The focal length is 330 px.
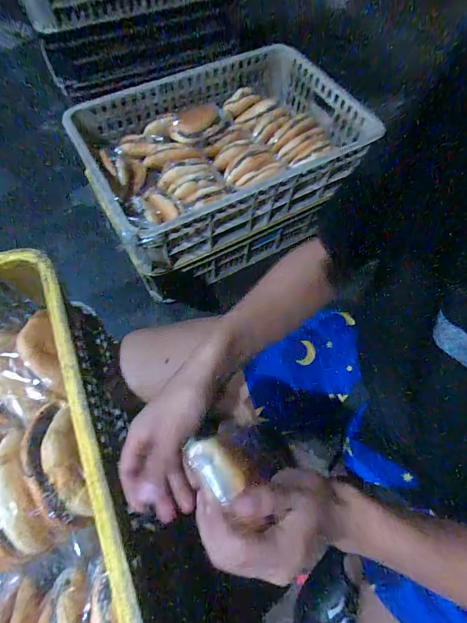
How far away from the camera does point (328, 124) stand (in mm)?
811

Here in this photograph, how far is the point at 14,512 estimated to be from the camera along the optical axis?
0.331 m

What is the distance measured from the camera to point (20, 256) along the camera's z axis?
0.386 m

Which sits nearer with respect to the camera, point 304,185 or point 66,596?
point 66,596

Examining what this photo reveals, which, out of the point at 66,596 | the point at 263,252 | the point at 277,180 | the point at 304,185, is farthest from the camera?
the point at 263,252

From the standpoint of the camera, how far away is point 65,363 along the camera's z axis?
33.2cm

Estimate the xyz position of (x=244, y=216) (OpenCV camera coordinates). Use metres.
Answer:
(0.023, -0.201, 0.690)

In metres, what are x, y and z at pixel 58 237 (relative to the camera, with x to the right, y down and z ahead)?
(-0.375, -0.158, 0.700)

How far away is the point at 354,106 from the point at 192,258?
533mm

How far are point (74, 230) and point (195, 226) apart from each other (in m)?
0.263

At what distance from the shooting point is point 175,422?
25.4 centimetres

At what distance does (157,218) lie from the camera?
670 mm

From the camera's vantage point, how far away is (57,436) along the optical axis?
0.364 meters

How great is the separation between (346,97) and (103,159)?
1.946ft

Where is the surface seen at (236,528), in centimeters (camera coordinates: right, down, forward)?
(0.2, 13.8, 20.8)

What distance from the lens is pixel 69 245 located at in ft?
2.326

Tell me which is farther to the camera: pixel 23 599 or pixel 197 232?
pixel 197 232

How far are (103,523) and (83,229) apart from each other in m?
0.584

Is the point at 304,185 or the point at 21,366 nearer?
the point at 21,366

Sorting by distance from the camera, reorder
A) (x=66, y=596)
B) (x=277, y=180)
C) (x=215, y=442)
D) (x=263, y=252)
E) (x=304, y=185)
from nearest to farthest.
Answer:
1. (x=215, y=442)
2. (x=66, y=596)
3. (x=277, y=180)
4. (x=304, y=185)
5. (x=263, y=252)

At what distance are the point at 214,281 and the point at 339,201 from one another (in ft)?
1.270

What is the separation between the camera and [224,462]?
229 mm
